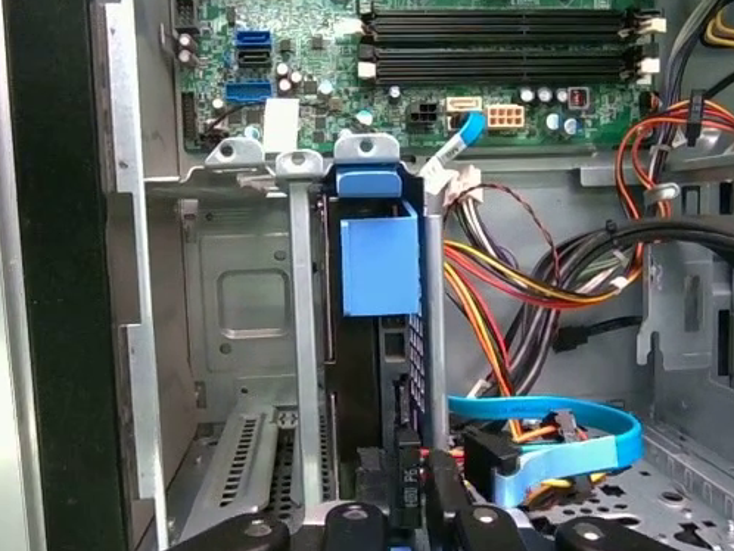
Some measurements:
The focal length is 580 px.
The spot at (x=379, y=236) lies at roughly 0.16 m from the camera.
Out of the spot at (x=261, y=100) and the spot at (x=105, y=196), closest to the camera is the spot at (x=105, y=196).
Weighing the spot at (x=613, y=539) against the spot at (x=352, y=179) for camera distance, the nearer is the spot at (x=613, y=539).
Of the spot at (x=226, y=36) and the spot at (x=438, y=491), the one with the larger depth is the spot at (x=226, y=36).
